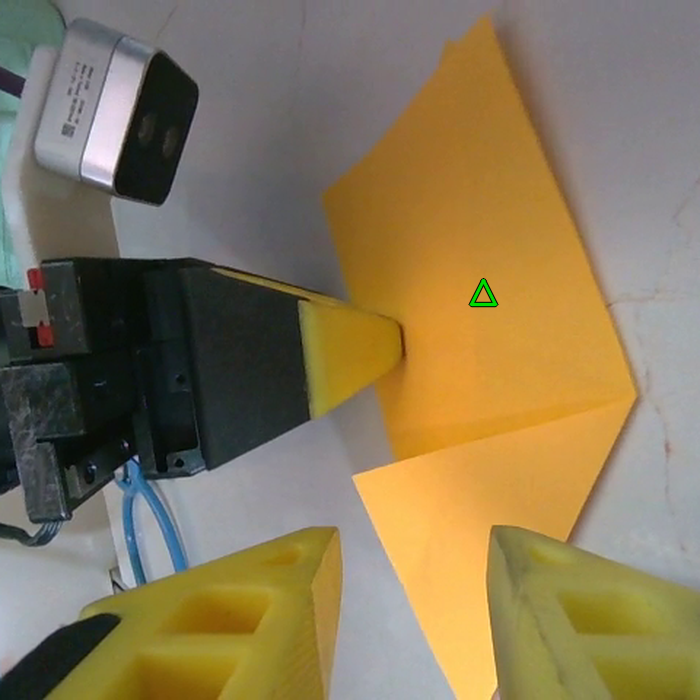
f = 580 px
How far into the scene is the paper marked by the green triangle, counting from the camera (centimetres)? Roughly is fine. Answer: ~16 cm
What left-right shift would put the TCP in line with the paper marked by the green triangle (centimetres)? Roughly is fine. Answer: Right: 2 cm
